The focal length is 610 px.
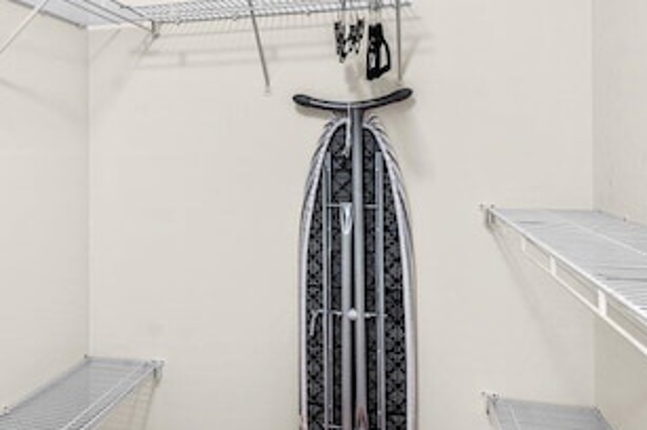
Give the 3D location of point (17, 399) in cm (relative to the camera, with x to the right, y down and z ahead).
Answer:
(-100, 61, 190)

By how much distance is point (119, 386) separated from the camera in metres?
2.11

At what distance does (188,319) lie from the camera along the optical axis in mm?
2366

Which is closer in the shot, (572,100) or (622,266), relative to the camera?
(622,266)

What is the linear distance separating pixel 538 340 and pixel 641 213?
2.06 feet

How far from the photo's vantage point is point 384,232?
224 centimetres

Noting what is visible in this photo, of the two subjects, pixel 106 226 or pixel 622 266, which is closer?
pixel 622 266

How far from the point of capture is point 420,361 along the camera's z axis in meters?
2.30

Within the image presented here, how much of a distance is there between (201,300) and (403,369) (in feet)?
2.49

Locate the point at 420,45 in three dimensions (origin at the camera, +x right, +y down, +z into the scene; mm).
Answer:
(325, -598, 2190)

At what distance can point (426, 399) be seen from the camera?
90.9 inches

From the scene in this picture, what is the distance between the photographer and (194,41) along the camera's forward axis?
2267mm

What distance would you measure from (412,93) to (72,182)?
1298 millimetres

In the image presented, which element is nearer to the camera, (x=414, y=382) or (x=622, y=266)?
(x=622, y=266)

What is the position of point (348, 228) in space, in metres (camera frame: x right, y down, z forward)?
(0.07, 0.04, 2.22)

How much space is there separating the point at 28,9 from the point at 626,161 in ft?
6.17

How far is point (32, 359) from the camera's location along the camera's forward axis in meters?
1.99

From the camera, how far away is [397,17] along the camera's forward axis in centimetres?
211

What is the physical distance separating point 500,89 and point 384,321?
882 mm

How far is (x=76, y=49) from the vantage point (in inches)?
86.8

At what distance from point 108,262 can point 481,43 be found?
5.29ft
